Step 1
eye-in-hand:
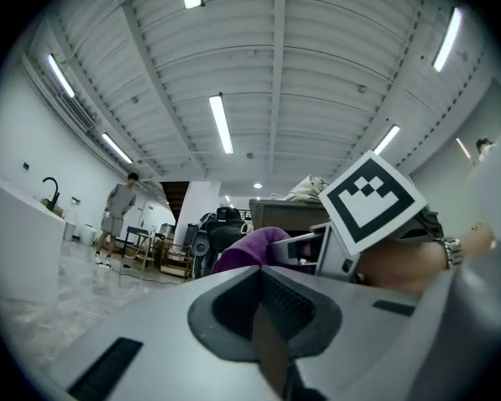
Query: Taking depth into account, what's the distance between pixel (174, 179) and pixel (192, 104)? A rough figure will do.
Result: Taking depth into account, pixel (174, 179) and pixel (192, 104) are 255 centimeters apart.
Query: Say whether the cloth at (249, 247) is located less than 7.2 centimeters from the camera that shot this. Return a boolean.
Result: False
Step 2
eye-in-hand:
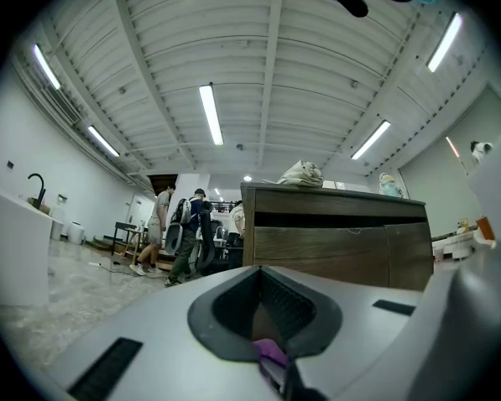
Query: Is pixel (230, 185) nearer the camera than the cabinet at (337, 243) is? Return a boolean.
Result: False
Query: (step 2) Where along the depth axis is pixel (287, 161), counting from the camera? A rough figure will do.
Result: Along the camera's viewing axis, pixel (287, 161) is 335 centimeters out.
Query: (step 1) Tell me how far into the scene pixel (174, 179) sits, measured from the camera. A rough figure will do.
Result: Along the camera's viewing axis, pixel (174, 179) is 378 centimeters out.
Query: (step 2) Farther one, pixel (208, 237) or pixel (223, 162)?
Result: Looking at pixel (208, 237) and pixel (223, 162), the one further back is pixel (223, 162).
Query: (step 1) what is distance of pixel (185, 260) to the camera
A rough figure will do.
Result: Pixel (185, 260) sits 264 centimeters from the camera.
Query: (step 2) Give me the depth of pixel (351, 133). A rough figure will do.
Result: Pixel (351, 133) is at a depth of 212 centimeters.
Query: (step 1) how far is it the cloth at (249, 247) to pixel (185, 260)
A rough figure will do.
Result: Straight-line distance, the cloth at (249, 247) to pixel (185, 260): 320 centimeters.
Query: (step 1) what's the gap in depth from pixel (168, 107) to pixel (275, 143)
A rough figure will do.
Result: With pixel (168, 107) set to zero depth, pixel (275, 143) sits at 83 centimeters.
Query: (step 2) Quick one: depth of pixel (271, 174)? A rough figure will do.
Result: Along the camera's viewing axis, pixel (271, 174) is 348 centimeters out.
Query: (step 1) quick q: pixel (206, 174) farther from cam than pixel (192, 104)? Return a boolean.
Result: True
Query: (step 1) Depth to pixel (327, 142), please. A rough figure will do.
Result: Pixel (327, 142) lies at roughly 234 centimeters from the camera.
